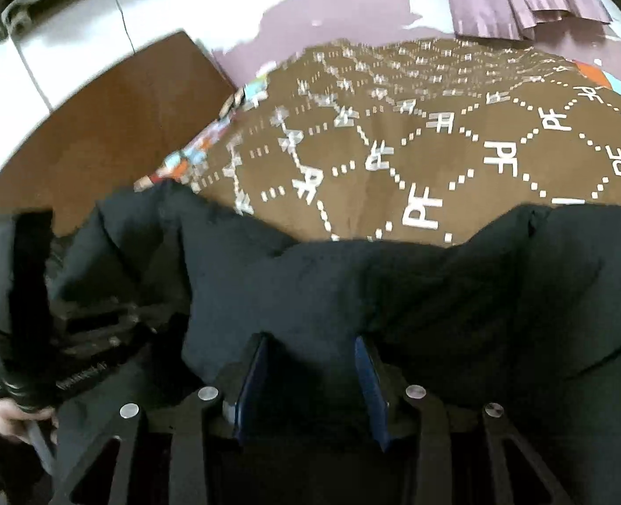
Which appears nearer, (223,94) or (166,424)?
(166,424)

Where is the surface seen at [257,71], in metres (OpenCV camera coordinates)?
(-0.215, -0.746, 0.924)

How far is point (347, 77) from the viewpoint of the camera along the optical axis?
423 millimetres

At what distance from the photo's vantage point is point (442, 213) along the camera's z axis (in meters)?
0.152

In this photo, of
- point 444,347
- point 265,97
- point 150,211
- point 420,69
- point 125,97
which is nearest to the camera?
point 444,347

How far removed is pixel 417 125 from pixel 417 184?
0.079 m

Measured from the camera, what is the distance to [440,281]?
10.9cm

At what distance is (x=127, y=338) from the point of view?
0.117 meters

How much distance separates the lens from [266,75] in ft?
2.113

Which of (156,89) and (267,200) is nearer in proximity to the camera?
(267,200)

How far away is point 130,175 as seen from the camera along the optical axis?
2.419 feet

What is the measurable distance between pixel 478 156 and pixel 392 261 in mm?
114

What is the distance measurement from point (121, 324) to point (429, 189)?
0.208 meters

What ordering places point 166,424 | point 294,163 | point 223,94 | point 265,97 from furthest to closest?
point 223,94 → point 265,97 → point 294,163 → point 166,424

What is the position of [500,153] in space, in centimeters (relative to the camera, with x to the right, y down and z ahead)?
(13.2, -7.2, 14.7)

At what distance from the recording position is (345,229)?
182 millimetres

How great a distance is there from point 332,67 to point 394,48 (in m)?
0.208

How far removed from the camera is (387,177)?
192 mm

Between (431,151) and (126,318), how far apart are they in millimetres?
236

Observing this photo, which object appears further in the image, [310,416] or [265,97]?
[265,97]

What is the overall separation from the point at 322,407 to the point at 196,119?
107.3 cm

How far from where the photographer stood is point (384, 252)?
129 mm

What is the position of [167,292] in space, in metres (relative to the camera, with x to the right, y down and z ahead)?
(-0.101, 0.027, 0.172)
